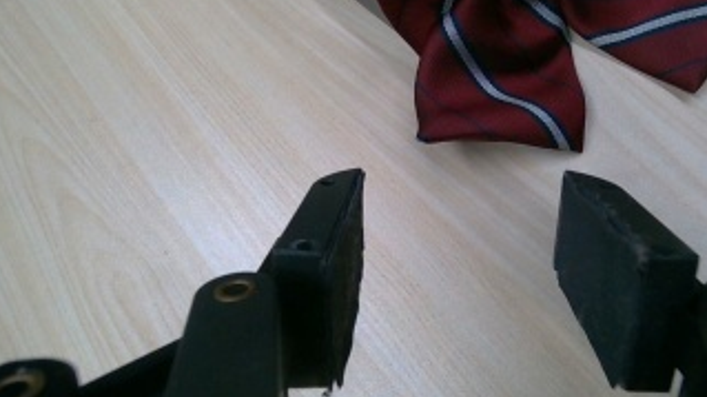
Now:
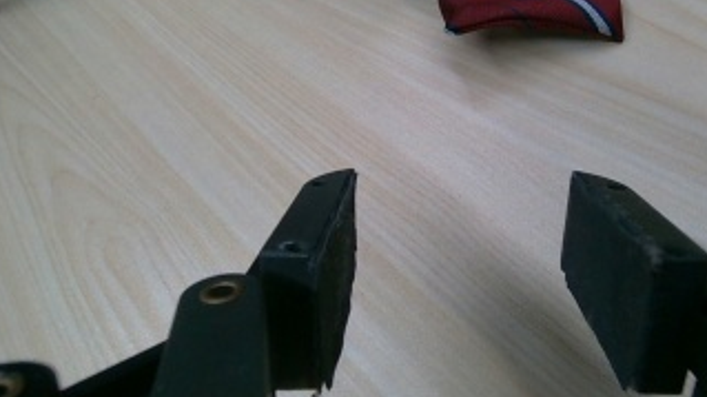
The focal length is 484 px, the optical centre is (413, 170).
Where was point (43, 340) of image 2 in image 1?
[66, 358]
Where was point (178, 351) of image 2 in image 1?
on the gripper
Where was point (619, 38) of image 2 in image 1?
[578, 150]
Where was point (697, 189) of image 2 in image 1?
hidden
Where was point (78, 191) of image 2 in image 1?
[84, 220]
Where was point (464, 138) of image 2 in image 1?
[427, 228]
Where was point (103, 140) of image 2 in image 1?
[103, 170]
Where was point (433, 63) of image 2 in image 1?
[407, 142]
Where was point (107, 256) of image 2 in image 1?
[115, 289]
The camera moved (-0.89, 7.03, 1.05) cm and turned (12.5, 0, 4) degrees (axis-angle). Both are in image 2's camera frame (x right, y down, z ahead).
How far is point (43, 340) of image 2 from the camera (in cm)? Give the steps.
In image 1: (66, 358)
Lens distortion: small
With the camera's turn undone = (66, 358) rotated by (-12.5, 0, -4) degrees = (41, 522)
Shift in y = 522 - 340 = 182 px
Pixels from centre = 522 - 170 = 352 px
Depth = (focal length · move down - pixels from centre · move ahead) / shift = (484 · 7.03 - 352 · 1.05) / 182 = (3402.52 - 369.6) / 182 = 3032.92 / 182 = 16.7 cm
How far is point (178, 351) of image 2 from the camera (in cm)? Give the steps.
In image 1: it moves with the camera, so can't triangulate
Depth by eye ≈ 5.7 cm
